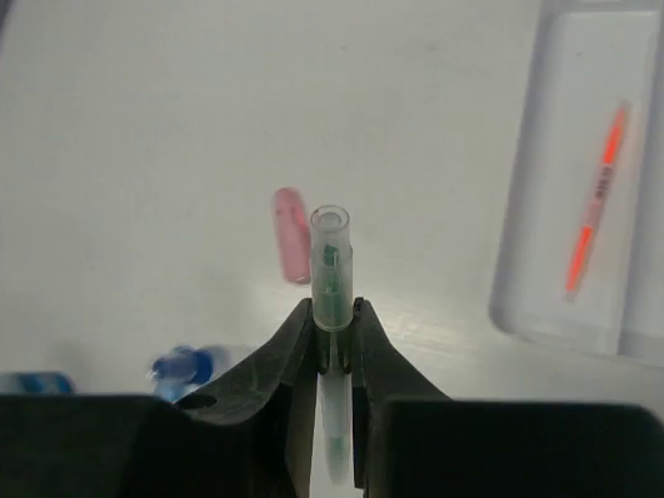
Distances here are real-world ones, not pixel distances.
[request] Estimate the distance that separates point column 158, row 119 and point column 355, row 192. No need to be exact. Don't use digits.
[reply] Twenty-five centimetres
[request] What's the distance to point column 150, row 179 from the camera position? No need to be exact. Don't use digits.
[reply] Fifty-one centimetres
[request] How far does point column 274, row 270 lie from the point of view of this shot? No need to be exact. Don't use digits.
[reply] Forty-three centimetres
